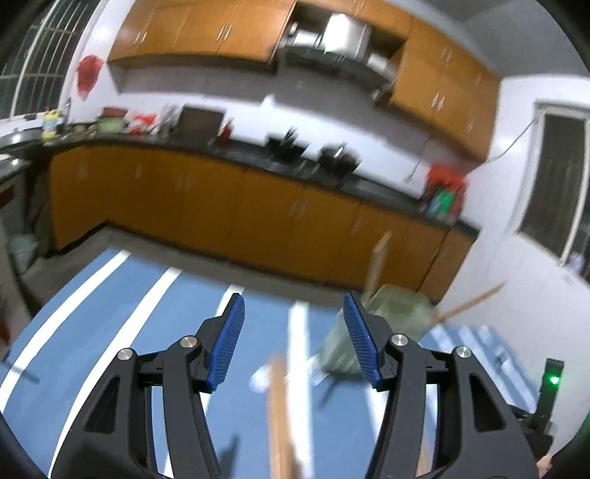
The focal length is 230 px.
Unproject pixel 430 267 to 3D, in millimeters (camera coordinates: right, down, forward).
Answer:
(1126, 237, 1643)

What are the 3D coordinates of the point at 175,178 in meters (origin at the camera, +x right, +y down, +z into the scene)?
(-0.788, -0.403, 1.330)

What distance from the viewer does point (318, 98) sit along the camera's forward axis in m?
1.651

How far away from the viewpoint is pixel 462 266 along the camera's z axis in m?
1.641

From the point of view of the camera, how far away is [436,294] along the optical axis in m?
1.763

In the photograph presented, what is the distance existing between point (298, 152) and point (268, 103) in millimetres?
603

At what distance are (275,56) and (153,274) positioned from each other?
1.640 metres

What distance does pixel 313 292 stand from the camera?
1627 millimetres

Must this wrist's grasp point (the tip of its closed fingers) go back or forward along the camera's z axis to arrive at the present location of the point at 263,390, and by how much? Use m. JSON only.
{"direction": "forward", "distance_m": 0.134}

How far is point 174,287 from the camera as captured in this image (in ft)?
1.264

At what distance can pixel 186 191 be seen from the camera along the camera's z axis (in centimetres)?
137.0

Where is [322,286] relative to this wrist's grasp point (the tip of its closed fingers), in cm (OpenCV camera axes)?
(21.9, 32.7, 159.2)

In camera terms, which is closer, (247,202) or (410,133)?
(247,202)

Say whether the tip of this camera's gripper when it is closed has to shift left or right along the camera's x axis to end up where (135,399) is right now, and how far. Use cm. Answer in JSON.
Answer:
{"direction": "left", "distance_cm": 5.1}

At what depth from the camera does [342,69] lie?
130.2 cm

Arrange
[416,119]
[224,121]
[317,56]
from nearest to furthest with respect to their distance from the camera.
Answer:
[317,56] → [416,119] → [224,121]

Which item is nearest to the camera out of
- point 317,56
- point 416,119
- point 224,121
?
point 317,56

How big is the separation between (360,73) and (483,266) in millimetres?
1791

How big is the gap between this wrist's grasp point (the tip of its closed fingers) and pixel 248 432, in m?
0.218

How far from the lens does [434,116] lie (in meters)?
1.350

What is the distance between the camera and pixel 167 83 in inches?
59.61

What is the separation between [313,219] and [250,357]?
3.988 ft

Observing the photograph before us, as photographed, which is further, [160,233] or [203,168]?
[160,233]

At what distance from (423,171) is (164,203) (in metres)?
2.253

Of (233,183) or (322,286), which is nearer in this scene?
(233,183)

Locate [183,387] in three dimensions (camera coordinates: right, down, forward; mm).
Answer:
(-34, 45, 52)

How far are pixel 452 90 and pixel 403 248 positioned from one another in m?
1.433
